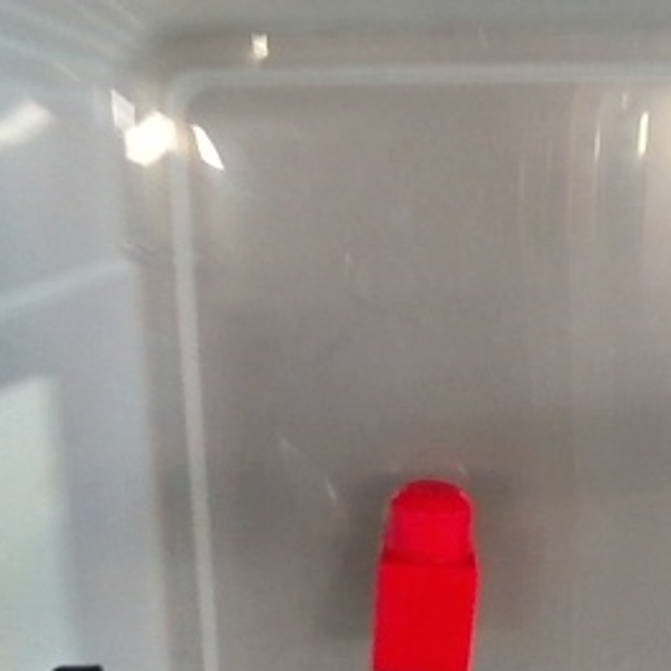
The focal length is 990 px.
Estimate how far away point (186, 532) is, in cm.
33.8
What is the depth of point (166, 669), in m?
0.348
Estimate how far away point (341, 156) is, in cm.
31.4
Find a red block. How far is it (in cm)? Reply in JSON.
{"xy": [428, 583], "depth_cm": 30.2}
